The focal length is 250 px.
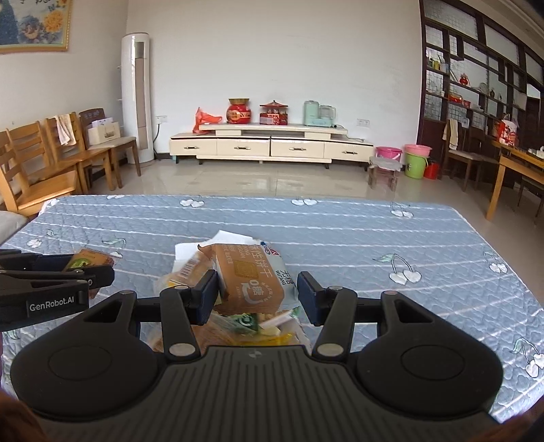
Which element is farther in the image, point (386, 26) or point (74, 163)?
point (386, 26)

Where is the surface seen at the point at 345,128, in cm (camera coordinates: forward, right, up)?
(246.0, 90.8, 90.2)

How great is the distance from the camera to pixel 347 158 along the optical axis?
95.11 inches

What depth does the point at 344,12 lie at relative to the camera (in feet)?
6.24

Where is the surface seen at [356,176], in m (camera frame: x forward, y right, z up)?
(2.328, 0.941, 0.371)

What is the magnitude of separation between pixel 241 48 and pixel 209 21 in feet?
1.62

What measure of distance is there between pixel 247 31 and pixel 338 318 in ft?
9.11

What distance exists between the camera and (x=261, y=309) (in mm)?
120

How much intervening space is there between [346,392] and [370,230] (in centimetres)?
46.4

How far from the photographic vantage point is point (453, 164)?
7.603ft

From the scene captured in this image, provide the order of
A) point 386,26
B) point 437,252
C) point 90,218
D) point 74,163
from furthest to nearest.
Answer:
point 386,26, point 74,163, point 90,218, point 437,252

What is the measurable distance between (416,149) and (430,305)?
2531 mm

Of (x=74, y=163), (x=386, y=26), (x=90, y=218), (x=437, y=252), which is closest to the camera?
(x=437, y=252)

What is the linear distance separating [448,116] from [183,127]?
311.3 centimetres

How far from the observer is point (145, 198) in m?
0.59

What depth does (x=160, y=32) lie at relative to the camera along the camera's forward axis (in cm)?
208.4

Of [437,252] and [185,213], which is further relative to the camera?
[185,213]

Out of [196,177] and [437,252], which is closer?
[437,252]

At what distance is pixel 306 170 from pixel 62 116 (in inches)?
90.90

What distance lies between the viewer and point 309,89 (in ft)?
7.63

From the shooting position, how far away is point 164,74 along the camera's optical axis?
230.3cm

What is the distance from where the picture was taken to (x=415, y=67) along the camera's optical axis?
6.768 ft

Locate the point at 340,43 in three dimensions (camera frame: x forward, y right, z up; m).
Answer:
(2.071, 0.836, 1.764)
